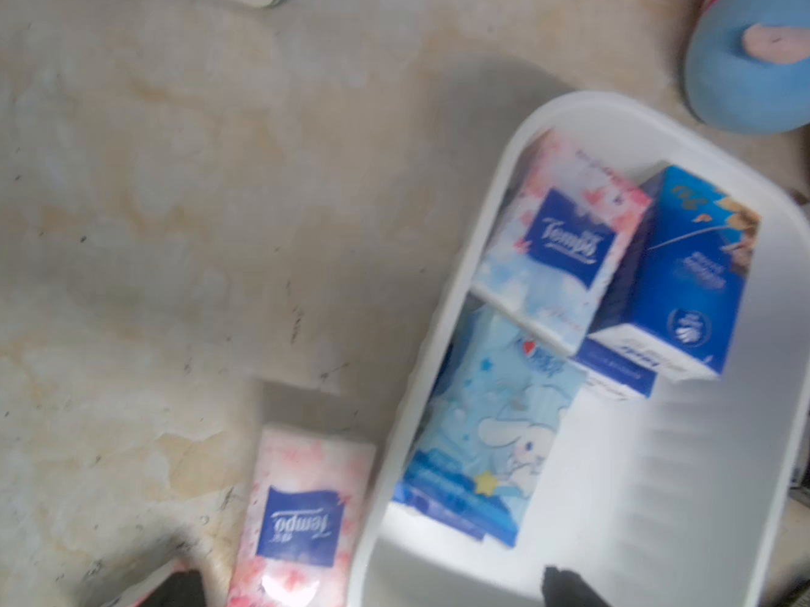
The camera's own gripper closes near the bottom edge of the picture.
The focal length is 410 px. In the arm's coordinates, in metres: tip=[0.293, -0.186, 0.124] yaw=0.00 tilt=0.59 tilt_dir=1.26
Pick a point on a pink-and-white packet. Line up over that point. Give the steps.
Pink-and-white packet: at (303, 521)
Spot straight below the gripper: (344, 502)
Gap right in the image ≈ -0.017 m
Gap up in the image ≈ -0.007 m
Image right, in the arm's axes = (cos(yaw), sin(yaw)) = (cos(0.00), sin(0.00)) = (1.000, 0.000)
Image up, in the arm's axes = (-sin(yaw), cos(yaw)) = (0.000, 1.000)
Move = gap right * image right + gap up * image up = -0.017 * (1.000, 0.000) + (-0.007) * (0.000, 1.000) = (-0.017, -0.007) m
New position = tip + move = (0.293, -0.186) + (-0.017, -0.007) = (0.276, -0.193) m
Distance to move = sqrt((-0.017)^2 + (-0.007)^2) = 0.018 m
Lined up to begin with (within 0.02 m)? 0.018 < 0.02, so yes
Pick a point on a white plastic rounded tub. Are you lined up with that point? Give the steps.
White plastic rounded tub: at (666, 475)
Spot straight below the gripper: (344, 502)
Gap right in the image ≈ 0.173 m
Gap up in the image ≈ 0.002 m
Image right, in the arm's axes = (cos(yaw), sin(yaw)) = (cos(0.00), sin(0.00)) = (1.000, 0.000)
Image up, in the arm's axes = (-sin(yaw), cos(yaw)) = (0.000, 1.000)
Move = gap right * image right + gap up * image up = 0.173 * (1.000, 0.000) + 0.002 * (0.000, 1.000) = (0.173, 0.002) m
New position = tip + move = (0.293, -0.186) + (0.173, 0.002) = (0.466, -0.184) m
Distance to move = sqrt(0.173^2 + 0.002^2) = 0.173 m
Lined up (within 0.02 m)? 0.173 >= 0.02, so no
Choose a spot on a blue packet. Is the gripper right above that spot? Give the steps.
Blue packet: at (507, 386)
Spot straight below the gripper: (344, 502)
Gap right in the image ≈ 0.057 m
Gap up in the image ≈ 0.045 m
Image right, in the arm's axes = (cos(yaw), sin(yaw)) = (cos(0.00), sin(0.00)) = (1.000, 0.000)
Image up, in the arm's axes = (-sin(yaw), cos(yaw)) = (0.000, 1.000)
Move = gap right * image right + gap up * image up = 0.057 * (1.000, 0.000) + 0.045 * (0.000, 1.000) = (0.057, 0.045) m
New position = tip + move = (0.293, -0.186) + (0.057, 0.045) = (0.350, -0.141) m
Distance to move = sqrt(0.057^2 + 0.045^2) = 0.073 m
Lined up (within 0.02 m)? 0.073 >= 0.02, so no
